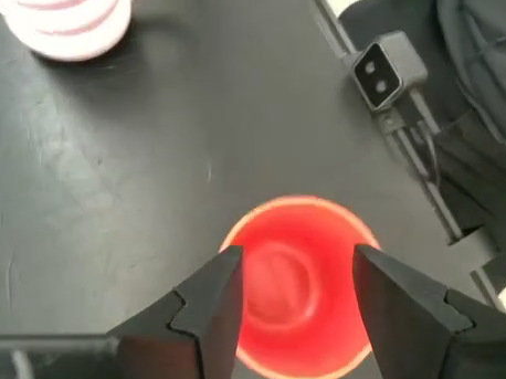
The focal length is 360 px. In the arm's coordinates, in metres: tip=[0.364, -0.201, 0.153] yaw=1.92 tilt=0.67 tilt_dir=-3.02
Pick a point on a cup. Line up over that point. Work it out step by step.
Cup: at (70, 29)
Spot straight below the gripper: (244, 291)
Gap right in the image ≈ -0.127 m
Gap up in the image ≈ 0.169 m
Image right, in the arm's axes = (cos(yaw), sin(yaw)) = (cos(1.92), sin(1.92)) = (-0.342, 0.940)
Image up, in the arm's axes = (-sin(yaw), cos(yaw)) = (-0.940, -0.342)
Move = gap right × image right + gap up × image up = -0.127 × (-0.342, 0.940) + 0.169 × (-0.940, -0.342) = (-0.115, -0.177) m
New position = tip + move = (0.364, -0.201) + (-0.115, -0.177) = (0.249, -0.378) m
Length of the move = √((-0.115)² + (-0.177)²) = 0.211 m
Lined up before the move (within 0.02 m)? 0.211 ≥ 0.02, so no
